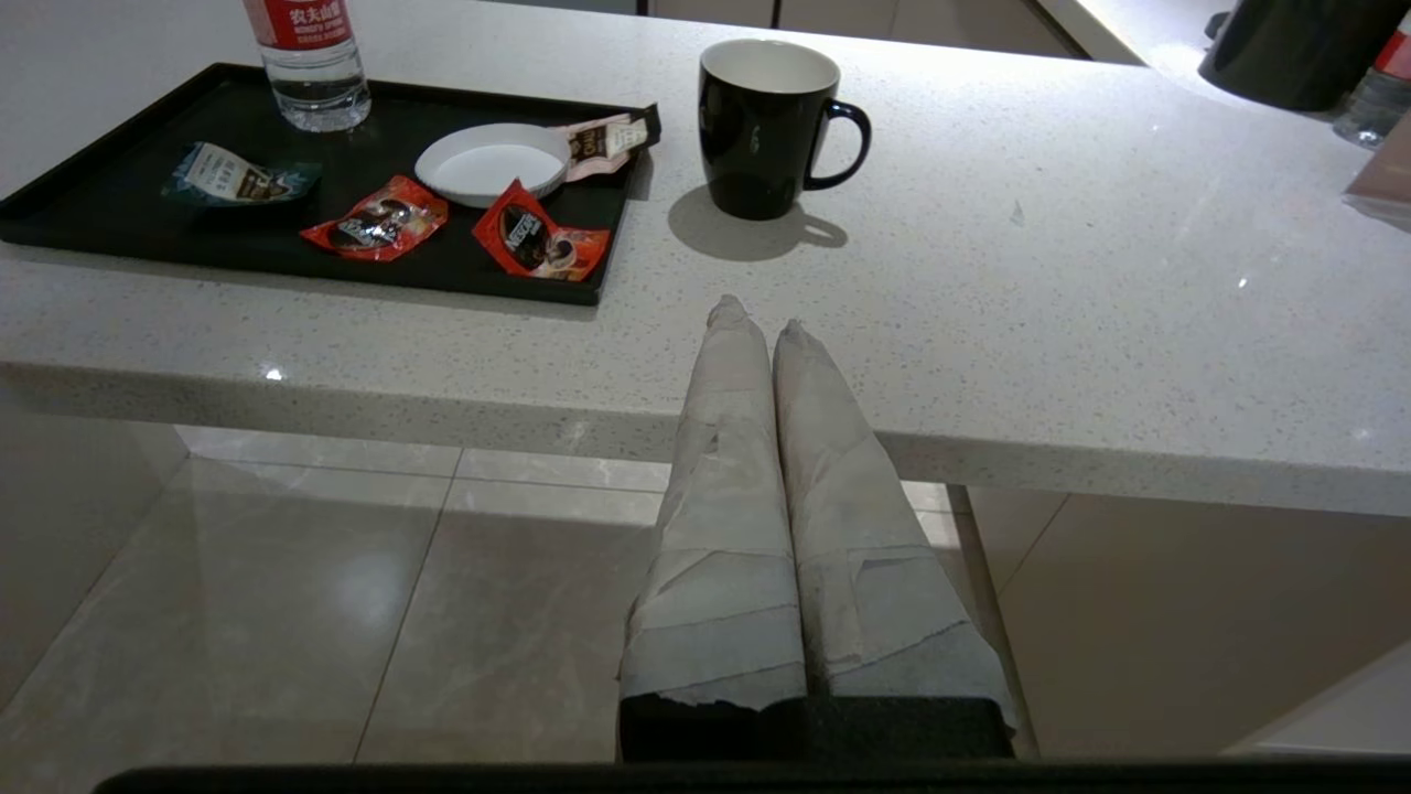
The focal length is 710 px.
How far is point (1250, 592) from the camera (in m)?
0.647
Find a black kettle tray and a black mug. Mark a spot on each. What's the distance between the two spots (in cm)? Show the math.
Black kettle tray: at (142, 227), depth ≈ 41.5 cm
Black mug: at (765, 133), depth ≈ 43.2 cm
Difference across the image ≈ 37.4 cm
Depth difference = 43.2 − 41.5 = 1.7 cm
Total distance = √(difference across the image² + depth difference²) = √(37.4² + 1.7²) = 37.4 cm
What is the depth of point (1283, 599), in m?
0.613
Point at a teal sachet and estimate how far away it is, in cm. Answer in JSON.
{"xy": [236, 178], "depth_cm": 43.9}
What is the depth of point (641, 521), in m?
1.289
